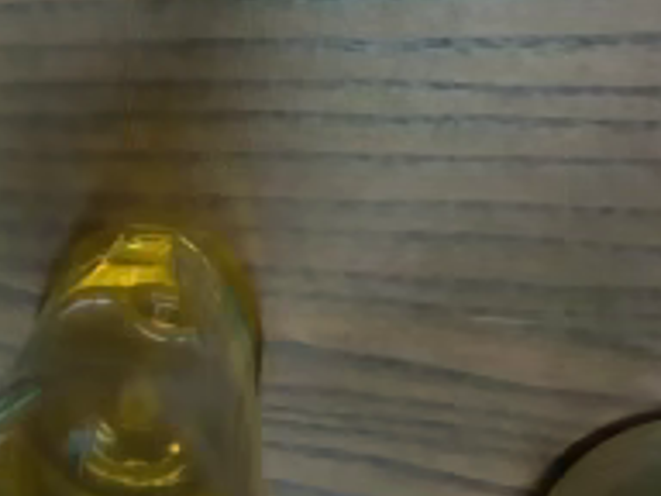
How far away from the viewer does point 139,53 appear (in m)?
0.218

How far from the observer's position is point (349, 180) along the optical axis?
22.7cm

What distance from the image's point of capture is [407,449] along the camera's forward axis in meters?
0.239

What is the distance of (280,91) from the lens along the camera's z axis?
0.223 meters

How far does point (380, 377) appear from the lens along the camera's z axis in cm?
23.6

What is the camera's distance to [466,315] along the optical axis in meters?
0.235

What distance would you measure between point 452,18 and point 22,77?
84mm

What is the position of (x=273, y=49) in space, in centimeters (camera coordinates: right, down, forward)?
(-1.2, -3.8, 22.1)

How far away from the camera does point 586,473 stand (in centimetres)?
23.3

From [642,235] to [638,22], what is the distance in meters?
0.041

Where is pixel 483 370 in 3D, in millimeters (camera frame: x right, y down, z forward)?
(30, 25, 237)

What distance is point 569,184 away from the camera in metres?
0.231

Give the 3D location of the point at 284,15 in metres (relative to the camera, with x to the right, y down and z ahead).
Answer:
(-0.010, -0.044, 0.220)

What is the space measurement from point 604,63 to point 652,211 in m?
0.031

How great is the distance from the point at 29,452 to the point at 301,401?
0.410 feet

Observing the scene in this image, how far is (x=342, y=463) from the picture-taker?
239 mm

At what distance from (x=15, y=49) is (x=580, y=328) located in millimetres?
126
